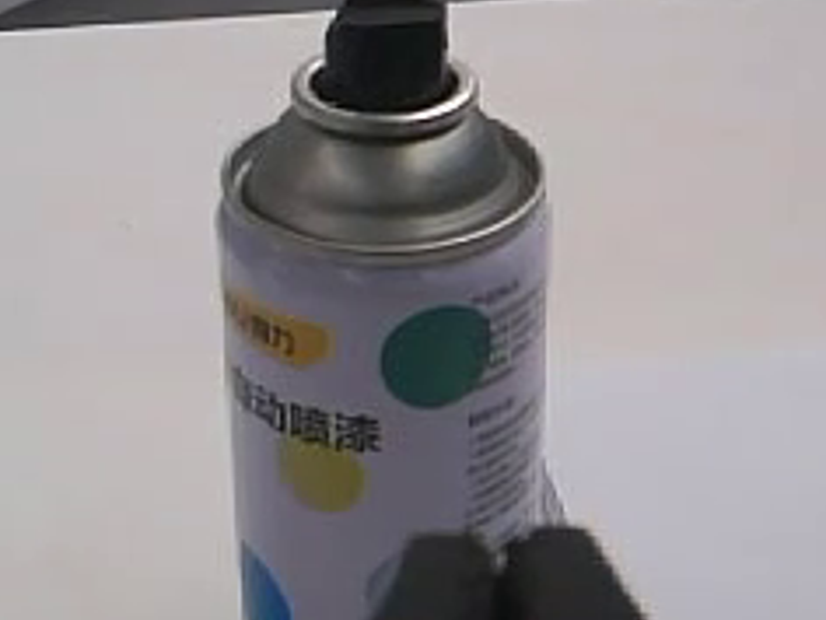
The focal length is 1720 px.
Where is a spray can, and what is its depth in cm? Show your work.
Pixel: (386, 239)
Opposite edges: (229, 372), (544, 354)
Apparent size = √((544 - 229)² + (372 - 354)²) = 316 px
Actual size ≈ 5.5 cm
Distance from the camera = focal length · actual size / apparent size = 1720 · 5.5 / 316 = 29.9 cm
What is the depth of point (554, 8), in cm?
68.9
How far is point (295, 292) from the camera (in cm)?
28.5
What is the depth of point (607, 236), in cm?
53.9
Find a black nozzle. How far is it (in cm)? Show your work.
Pixel: (386, 36)
Opposite edges: (327, 40), (444, 63)
Apparent size = √((444 - 327)² + (63 - 40)²) = 119 px
Actual size ≈ 2.0 cm
Distance from the camera = focal length · actual size / apparent size = 1720 · 2.0 / 119 = 28.9 cm
